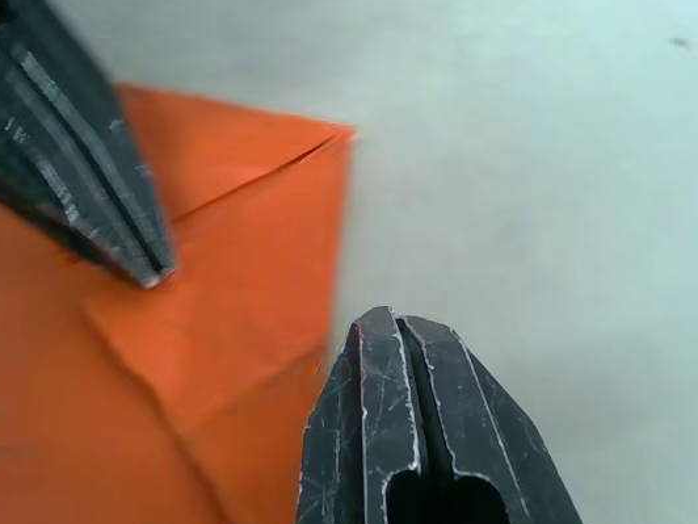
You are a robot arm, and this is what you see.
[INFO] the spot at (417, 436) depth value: 61 millimetres
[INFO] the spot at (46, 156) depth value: 95 millimetres
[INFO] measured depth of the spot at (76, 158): 98 millimetres
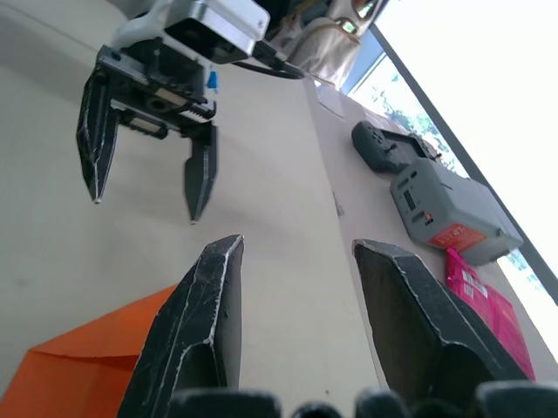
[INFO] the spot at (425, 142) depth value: 741 millimetres
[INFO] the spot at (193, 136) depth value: 254 millimetres
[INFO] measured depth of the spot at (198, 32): 187 millimetres
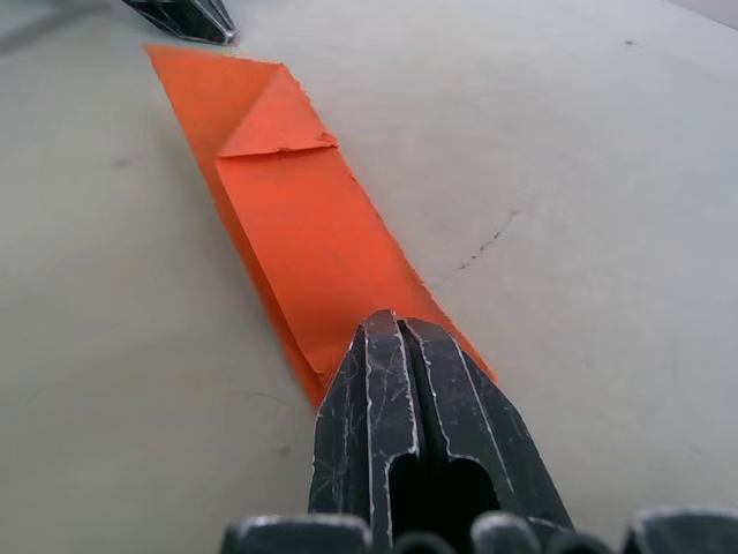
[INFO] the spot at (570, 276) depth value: 136 millimetres
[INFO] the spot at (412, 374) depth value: 70 millimetres
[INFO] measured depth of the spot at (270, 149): 135 millimetres
